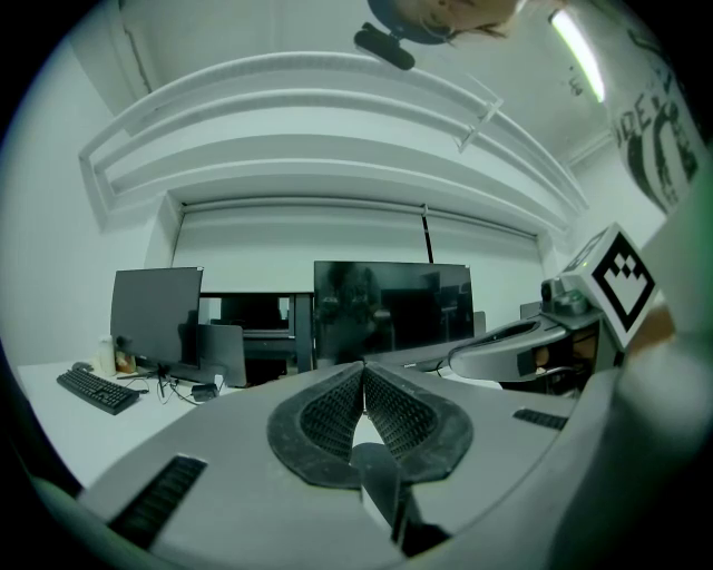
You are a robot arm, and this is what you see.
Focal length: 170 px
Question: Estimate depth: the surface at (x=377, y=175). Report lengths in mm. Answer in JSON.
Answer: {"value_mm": 873}

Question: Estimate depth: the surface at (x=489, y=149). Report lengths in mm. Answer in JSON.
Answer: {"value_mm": 761}

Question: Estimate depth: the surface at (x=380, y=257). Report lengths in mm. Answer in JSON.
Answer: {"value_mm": 1014}

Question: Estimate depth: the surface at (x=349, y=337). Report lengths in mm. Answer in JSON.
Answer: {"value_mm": 489}

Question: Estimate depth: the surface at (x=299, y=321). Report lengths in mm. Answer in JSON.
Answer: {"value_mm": 878}

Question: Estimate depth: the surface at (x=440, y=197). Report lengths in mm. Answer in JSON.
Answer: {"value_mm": 1025}

